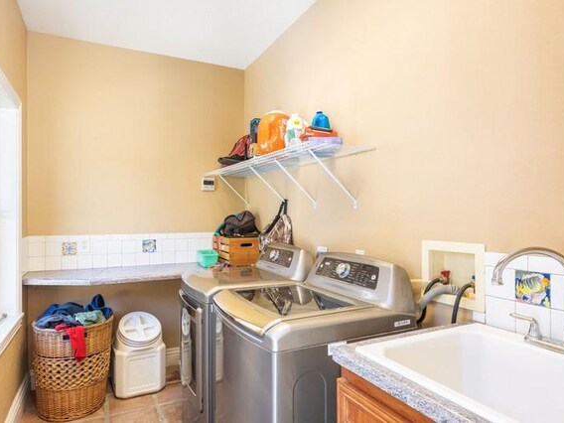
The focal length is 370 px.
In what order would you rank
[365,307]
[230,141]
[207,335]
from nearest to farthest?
1. [365,307]
2. [207,335]
3. [230,141]

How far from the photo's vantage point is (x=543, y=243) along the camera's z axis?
1.14 metres

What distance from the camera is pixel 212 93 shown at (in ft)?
11.0

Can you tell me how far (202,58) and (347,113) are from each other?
69.7 inches

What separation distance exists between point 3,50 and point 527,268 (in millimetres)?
2642

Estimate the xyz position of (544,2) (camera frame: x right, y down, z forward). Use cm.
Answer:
(80, -64, 115)

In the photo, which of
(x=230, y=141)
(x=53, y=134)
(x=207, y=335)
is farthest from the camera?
(x=230, y=141)

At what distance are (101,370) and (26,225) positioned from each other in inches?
46.2

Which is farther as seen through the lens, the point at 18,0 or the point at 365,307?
the point at 18,0

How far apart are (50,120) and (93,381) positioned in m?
1.90

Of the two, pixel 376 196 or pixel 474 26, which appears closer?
pixel 474 26

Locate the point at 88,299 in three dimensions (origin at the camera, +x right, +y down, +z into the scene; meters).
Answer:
(-1.50, 0.68, 2.87)

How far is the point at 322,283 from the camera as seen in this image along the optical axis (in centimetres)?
182

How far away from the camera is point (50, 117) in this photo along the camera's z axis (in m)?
2.77

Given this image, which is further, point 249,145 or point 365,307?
point 249,145

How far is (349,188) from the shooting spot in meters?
2.01

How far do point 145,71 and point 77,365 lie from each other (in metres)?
2.26

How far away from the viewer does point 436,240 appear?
4.90 feet

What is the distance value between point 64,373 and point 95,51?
236cm

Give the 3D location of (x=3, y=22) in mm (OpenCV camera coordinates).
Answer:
(-1509, -1025, 1993)

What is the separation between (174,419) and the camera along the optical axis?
2.34 meters

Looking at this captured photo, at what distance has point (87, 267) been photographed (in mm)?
2866

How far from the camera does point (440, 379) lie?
116cm
